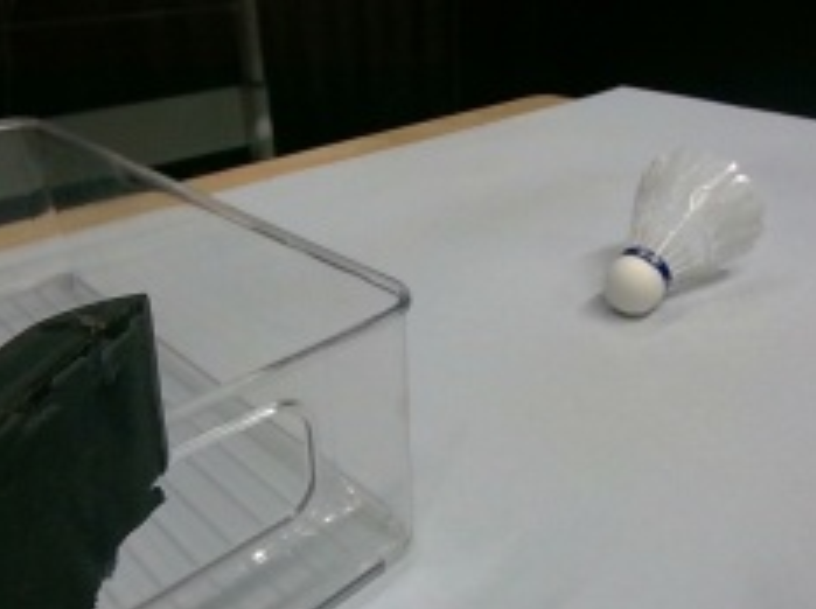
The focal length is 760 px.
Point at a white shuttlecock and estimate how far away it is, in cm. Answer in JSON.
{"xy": [698, 204], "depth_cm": 33.9}
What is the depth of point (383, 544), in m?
0.20
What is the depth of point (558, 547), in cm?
21.3
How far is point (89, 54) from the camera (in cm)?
171.7
